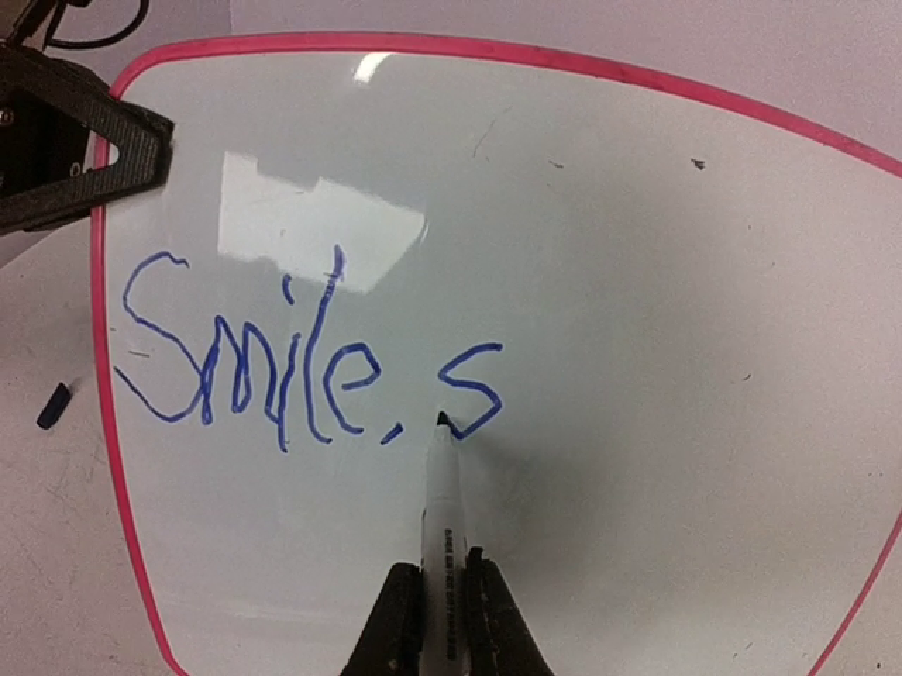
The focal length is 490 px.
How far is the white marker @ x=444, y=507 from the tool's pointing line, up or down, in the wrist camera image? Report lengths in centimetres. 0.5 centimeters up.
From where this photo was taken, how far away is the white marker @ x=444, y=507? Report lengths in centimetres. 10.8 centimeters, roughly.
